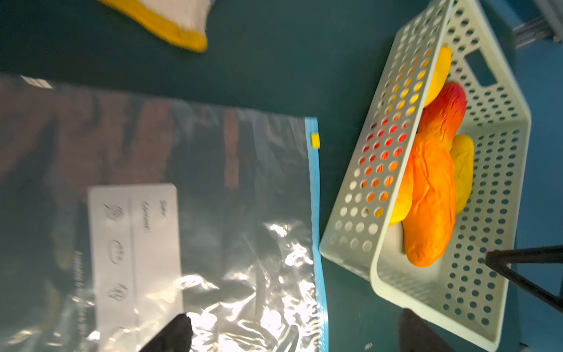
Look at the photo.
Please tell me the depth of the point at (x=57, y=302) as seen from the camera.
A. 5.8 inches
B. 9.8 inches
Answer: A
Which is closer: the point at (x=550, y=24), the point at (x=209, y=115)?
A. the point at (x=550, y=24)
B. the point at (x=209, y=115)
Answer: B
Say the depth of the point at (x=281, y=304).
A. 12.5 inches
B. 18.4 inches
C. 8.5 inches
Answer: C
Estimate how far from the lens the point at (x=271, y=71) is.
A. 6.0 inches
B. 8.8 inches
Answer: B
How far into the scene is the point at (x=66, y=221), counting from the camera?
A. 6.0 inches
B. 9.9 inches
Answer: A
